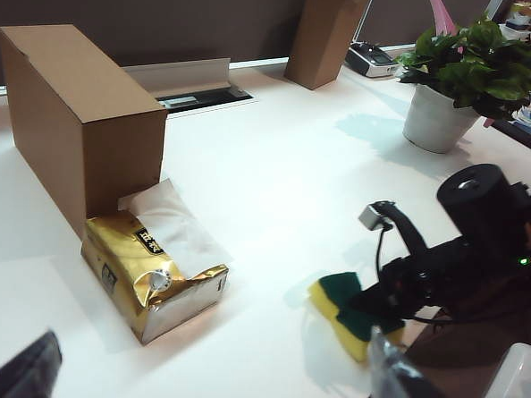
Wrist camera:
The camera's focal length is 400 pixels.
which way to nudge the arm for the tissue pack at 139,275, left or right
Easy: left.

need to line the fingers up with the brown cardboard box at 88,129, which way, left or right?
Confirmed: left.

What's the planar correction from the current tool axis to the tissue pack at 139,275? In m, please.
The sideways and vertical offset from the gripper's axis to the tissue pack at 139,275 is 0.104 m to the left and 0.190 m down.

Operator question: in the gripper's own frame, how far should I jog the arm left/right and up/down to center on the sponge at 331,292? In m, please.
Aligning the claw with the sponge at 331,292 in the gripper's own frame takes 0.100 m to the right and 0.270 m down.

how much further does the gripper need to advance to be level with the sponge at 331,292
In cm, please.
The sponge at 331,292: 29.9 cm.

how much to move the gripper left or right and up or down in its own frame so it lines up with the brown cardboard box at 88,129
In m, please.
The gripper should go 0.146 m to the left and 0.060 m down.

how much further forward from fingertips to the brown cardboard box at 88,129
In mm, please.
About 292 mm, forward only.

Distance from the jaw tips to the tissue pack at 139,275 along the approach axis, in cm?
Close to 23.8 cm.

